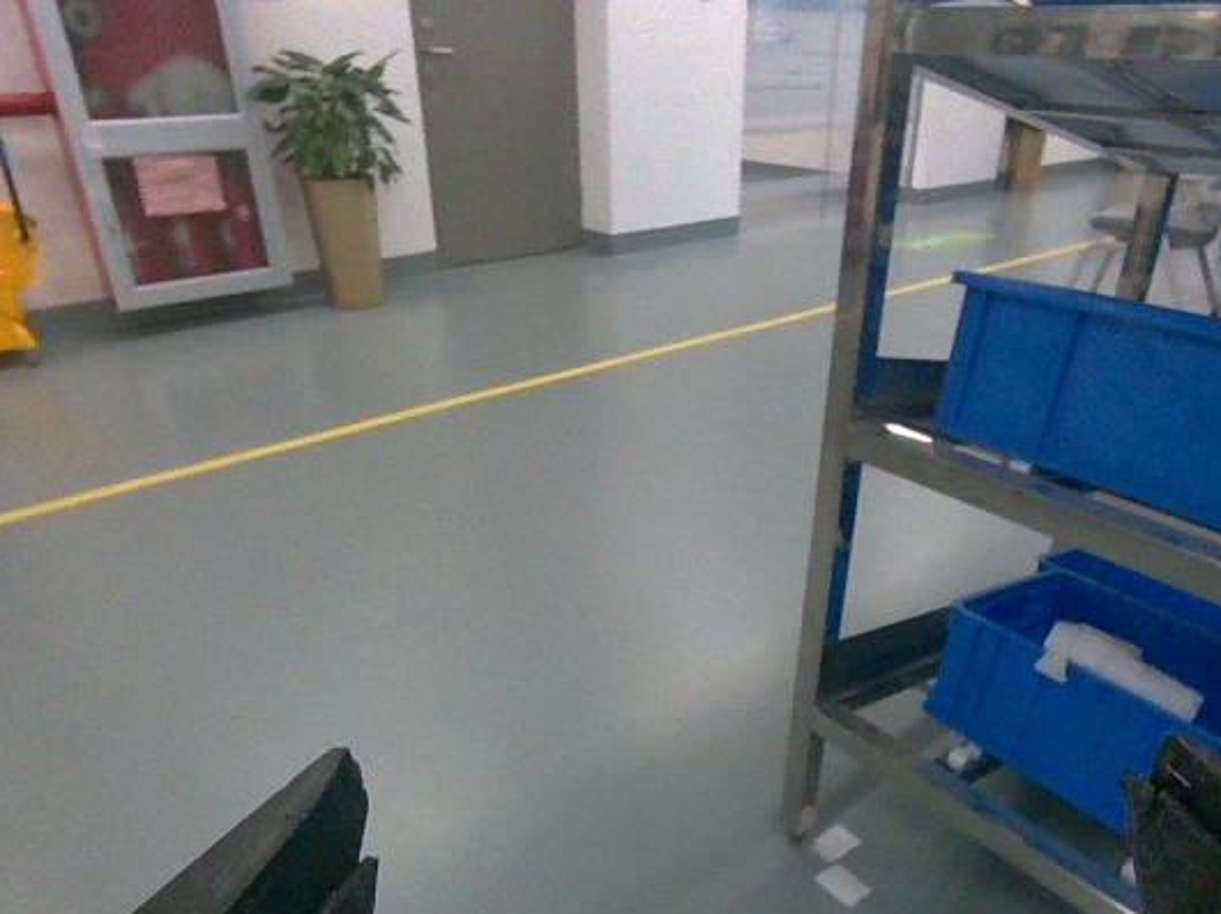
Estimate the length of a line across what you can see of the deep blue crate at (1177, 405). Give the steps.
Actual size ≈ 17.4 cm
Opposite edges: (1157, 505), (1196, 316)
Size in the image = √((1196 - 1157)² + (505 - 316)²) = 193 px
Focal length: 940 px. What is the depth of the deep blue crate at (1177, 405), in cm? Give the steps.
Distance from the camera = focal length × actual size / size in the image = 940 × 17.4 / 193 = 84.7 cm
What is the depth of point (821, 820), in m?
1.483
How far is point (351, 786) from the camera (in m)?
0.100
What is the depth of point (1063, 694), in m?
1.115
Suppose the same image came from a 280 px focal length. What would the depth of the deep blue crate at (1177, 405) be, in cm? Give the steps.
Distance from the camera = focal length × actual size / size in the image = 280 × 17.4 / 193 = 25.2 cm
